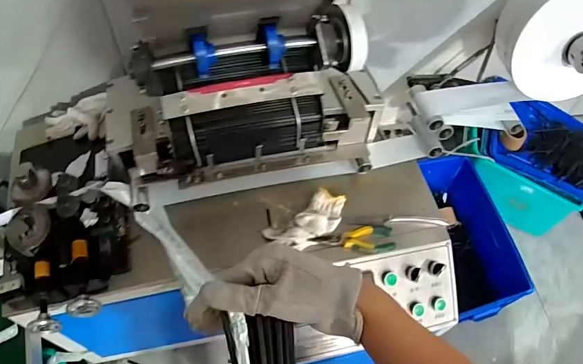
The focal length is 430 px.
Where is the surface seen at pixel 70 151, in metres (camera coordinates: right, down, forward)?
(-0.499, -0.093, 0.887)

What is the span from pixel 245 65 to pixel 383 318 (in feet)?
1.60

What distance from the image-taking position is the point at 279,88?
26.38 inches

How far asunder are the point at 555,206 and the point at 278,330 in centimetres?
145.3

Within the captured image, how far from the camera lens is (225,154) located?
736 mm

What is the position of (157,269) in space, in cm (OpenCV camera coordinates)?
(-25.2, 16.1, 76.3)

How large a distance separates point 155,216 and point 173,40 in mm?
334

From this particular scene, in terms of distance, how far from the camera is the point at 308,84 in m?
0.67

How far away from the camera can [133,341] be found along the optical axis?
4.012ft

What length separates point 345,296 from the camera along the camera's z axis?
312 mm

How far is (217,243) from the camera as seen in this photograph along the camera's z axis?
78.1 centimetres

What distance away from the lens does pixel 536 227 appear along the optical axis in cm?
144.9

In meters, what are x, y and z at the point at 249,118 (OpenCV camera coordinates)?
(-0.067, -0.108, 0.708)

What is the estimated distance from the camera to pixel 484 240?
4.442ft

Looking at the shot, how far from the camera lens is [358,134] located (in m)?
0.79

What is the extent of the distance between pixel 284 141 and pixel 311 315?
473 mm
